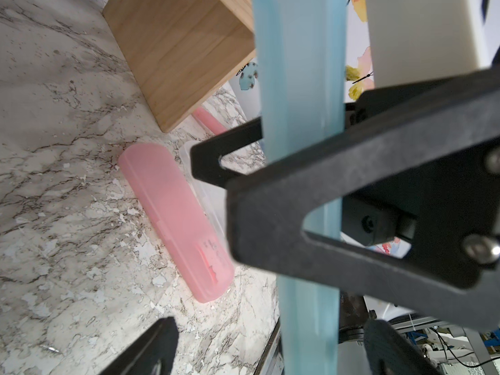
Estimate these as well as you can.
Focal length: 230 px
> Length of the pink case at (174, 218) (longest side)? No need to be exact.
approx. 22 centimetres
